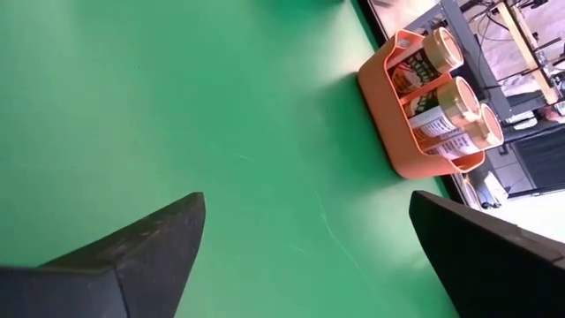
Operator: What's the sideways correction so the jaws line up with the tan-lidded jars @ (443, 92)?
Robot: Right by 0.188 m
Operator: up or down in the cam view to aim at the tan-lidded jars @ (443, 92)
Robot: Up
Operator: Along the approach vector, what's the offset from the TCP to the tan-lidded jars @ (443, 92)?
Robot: 0.261 m
